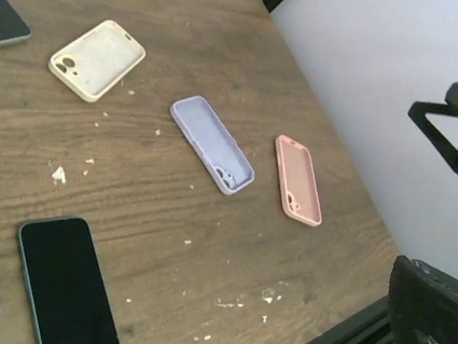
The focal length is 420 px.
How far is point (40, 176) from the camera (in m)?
0.43
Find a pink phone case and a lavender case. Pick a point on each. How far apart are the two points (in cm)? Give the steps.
Pink phone case: at (296, 175), depth: about 70.4 cm
Lavender case: at (208, 135), depth: about 61.9 cm
Offset across the image: about 16.5 cm
Depth offset = 70.4 - 61.9 = 8.5 cm
Distance = sqrt(offset across the image^2 + depth offset^2) = sqrt(16.5^2 + 8.5^2) = 18.6 cm
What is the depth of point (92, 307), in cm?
38.6
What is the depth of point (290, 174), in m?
0.69
